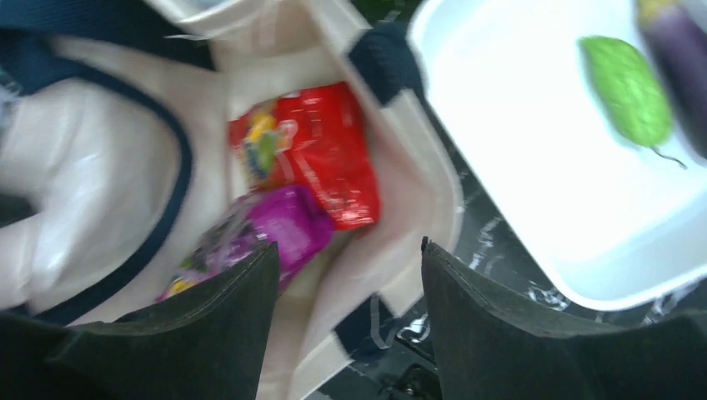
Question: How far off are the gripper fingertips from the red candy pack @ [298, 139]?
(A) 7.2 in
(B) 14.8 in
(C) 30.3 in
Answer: (A)

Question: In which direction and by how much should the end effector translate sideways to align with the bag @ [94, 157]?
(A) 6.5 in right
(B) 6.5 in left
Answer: (B)

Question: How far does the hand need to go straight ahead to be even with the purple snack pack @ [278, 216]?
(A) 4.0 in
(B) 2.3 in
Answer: (A)

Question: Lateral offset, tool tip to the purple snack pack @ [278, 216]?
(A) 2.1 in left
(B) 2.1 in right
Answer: (A)

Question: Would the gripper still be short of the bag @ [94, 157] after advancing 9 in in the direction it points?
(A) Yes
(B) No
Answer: (B)

